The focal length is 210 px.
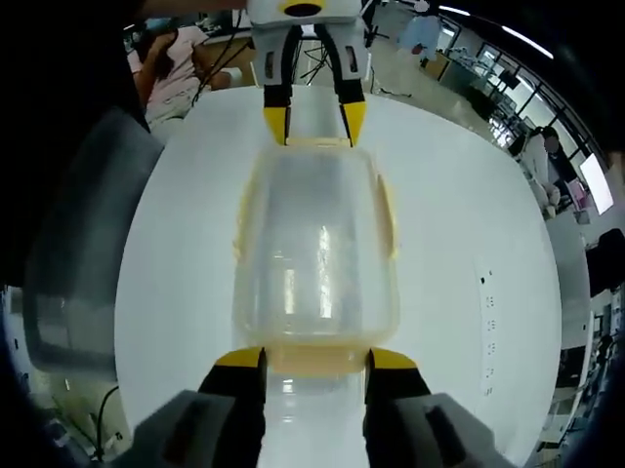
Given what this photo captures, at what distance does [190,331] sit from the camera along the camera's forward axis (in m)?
0.198

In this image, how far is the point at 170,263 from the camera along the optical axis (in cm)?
22.2

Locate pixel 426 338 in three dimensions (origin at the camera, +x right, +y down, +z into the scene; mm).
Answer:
(149, 120, 225)

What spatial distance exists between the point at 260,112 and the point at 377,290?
39.3 centimetres

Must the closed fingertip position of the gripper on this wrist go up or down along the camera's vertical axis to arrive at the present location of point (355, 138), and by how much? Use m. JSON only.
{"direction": "up", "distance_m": 0.159}

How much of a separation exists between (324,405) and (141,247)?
1.068ft

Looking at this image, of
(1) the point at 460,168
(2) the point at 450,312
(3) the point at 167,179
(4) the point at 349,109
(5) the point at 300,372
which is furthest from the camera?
(1) the point at 460,168

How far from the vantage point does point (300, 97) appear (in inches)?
14.83

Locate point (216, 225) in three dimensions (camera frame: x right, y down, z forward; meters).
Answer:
(-0.129, -0.030, 0.248)

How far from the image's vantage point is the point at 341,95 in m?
0.138

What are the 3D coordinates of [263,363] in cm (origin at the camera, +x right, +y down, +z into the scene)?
(-2.5, 5.7, 8.8)

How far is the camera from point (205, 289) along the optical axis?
8.60 inches

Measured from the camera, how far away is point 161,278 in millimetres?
214

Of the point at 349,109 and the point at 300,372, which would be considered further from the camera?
the point at 349,109

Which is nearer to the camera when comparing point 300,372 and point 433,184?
point 300,372

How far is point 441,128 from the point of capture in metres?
0.423

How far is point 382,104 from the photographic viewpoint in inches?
16.15

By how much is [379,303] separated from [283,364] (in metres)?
0.161

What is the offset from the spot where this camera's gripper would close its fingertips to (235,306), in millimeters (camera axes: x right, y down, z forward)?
(-101, 11, 89)

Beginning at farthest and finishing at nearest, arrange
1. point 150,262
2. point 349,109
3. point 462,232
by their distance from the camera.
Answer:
point 462,232
point 150,262
point 349,109

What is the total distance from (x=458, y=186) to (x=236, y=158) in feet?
1.405

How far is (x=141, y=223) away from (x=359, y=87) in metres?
0.340

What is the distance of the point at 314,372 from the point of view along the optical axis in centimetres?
10.6

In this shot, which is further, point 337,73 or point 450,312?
point 450,312

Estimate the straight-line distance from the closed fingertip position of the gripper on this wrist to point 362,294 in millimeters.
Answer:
115

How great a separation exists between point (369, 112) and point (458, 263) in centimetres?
37.1

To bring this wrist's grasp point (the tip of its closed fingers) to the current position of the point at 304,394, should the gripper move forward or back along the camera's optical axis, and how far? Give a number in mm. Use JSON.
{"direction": "forward", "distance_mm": 62}
